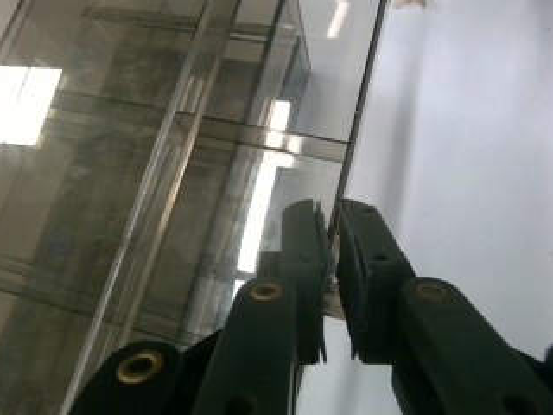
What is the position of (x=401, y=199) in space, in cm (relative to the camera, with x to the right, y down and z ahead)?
(6.8, -0.4, 19.9)

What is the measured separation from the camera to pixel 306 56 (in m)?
0.229

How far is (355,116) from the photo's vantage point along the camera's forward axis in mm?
215

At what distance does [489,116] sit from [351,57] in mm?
86

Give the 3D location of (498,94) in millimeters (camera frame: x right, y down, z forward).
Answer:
(125, -64, 204)

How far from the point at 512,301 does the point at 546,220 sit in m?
0.046

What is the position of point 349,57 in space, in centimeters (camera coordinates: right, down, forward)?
(4.5, -9.0, 22.4)

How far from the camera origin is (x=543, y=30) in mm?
209

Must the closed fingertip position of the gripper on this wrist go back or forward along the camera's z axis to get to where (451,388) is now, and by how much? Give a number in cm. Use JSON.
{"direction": "back", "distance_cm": 6.2}

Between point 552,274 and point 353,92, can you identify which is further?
point 353,92

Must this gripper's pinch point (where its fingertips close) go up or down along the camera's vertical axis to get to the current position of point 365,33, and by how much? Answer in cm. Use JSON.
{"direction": "up", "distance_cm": 11.4}

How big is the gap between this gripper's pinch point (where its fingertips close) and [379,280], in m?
0.038

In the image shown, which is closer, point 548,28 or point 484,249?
point 484,249

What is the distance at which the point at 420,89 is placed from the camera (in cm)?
21.2

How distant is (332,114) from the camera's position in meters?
0.217

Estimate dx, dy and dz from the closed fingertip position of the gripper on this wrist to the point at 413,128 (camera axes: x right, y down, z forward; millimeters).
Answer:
(63, -52, 94)

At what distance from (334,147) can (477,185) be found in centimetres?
7.9

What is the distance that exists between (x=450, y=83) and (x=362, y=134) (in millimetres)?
59

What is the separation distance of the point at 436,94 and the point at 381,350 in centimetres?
17.7

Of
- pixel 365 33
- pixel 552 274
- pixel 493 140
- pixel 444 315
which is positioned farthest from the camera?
pixel 365 33

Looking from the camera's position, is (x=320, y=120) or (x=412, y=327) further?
(x=320, y=120)

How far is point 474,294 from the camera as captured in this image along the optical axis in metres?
0.182

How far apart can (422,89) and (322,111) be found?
0.059 m

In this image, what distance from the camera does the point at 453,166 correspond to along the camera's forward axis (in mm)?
199

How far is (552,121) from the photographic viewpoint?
195mm

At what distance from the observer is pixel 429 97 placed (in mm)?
210

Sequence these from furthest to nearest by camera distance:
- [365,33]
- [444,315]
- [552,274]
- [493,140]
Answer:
[365,33] → [493,140] → [552,274] → [444,315]
